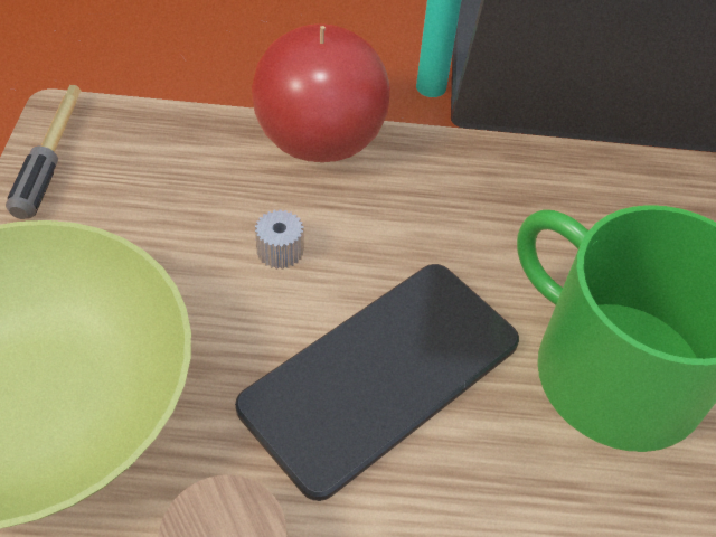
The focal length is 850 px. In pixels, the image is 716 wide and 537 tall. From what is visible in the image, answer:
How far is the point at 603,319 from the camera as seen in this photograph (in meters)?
0.366

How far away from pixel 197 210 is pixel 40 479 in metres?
0.178

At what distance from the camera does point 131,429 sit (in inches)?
15.73

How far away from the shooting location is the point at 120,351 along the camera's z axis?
0.433m

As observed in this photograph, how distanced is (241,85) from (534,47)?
209 mm

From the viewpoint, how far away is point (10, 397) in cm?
41.7

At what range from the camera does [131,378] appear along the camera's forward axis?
423 millimetres

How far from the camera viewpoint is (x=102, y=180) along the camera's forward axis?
51.2cm

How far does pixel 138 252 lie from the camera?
0.427 metres

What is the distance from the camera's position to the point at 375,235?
496mm

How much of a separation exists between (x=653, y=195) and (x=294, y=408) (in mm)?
266

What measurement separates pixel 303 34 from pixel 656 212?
0.720ft

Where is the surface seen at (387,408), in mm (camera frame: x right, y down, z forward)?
(15, 69, 418)

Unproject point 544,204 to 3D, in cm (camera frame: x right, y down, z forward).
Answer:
(11.3, -3.9, 51.7)

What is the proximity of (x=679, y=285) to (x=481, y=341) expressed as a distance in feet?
0.348

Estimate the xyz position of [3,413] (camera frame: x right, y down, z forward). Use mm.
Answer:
(-170, 70, 412)

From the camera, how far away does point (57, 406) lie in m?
0.415
